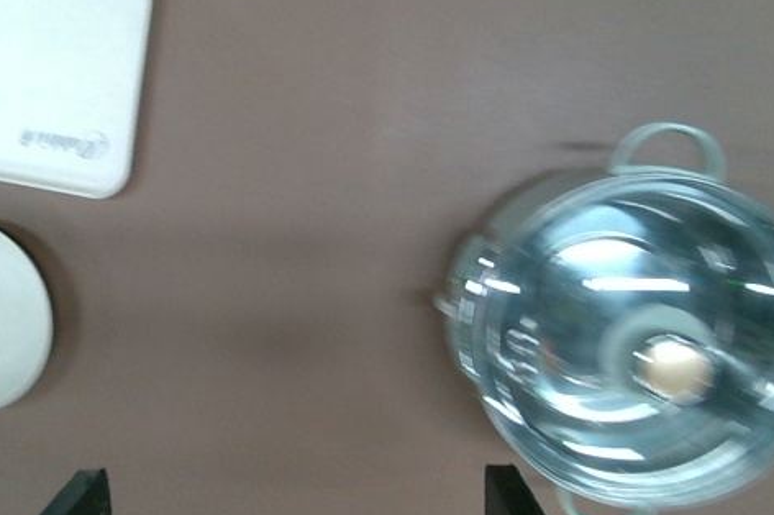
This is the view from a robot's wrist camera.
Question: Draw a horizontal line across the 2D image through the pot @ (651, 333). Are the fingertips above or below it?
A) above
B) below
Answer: B

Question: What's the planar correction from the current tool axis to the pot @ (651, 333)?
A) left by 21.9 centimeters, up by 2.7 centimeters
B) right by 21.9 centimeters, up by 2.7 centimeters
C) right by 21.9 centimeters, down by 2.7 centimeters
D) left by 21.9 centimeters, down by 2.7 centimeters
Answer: C

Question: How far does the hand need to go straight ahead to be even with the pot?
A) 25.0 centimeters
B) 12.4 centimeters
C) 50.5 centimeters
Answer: A

